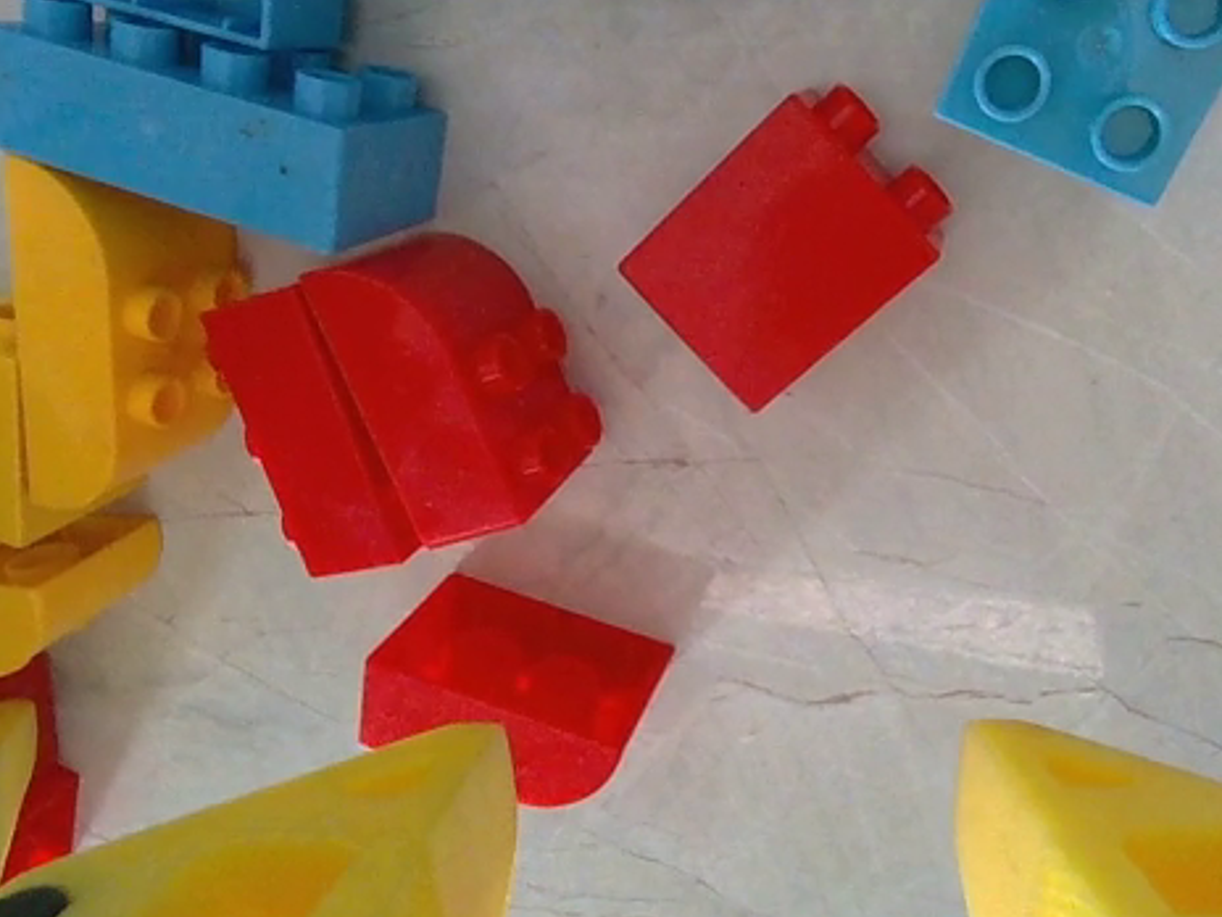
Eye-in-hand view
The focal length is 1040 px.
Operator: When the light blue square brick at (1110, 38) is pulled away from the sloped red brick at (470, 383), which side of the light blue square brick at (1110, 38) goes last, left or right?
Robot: left
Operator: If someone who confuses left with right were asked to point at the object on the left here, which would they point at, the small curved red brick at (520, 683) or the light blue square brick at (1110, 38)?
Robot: the light blue square brick
